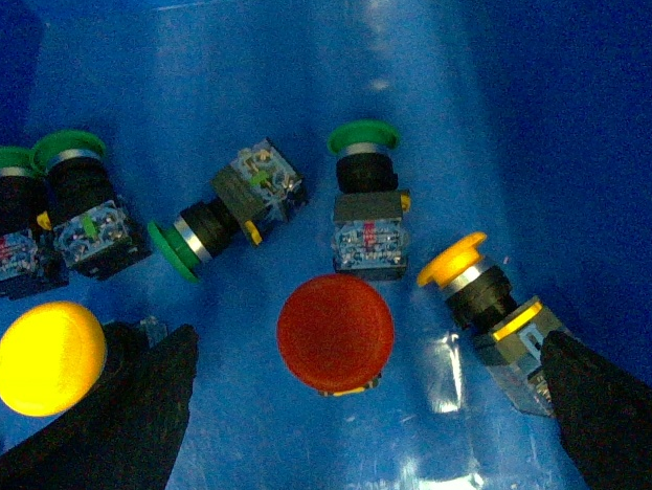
Looking through the camera, the spot at pixel [345, 187] is about 21 centimeters away.
The spot at pixel [158, 449] has a depth from the camera of 8 centimeters.
Between the spot at pixel [514, 474] and the spot at pixel [270, 120], the one more in the foreground is the spot at pixel [514, 474].
Of the two, the spot at pixel [425, 190] and the spot at pixel [69, 19], the farther is the spot at pixel [69, 19].
The photo places the spot at pixel [355, 18] at a depth of 28 centimeters.
The spot at pixel [345, 187] and the spot at pixel [514, 474] sit about 15 centimeters from each other.
Straight-line distance, the spot at pixel [270, 120] to the spot at pixel [69, 19]: 17 centimeters.
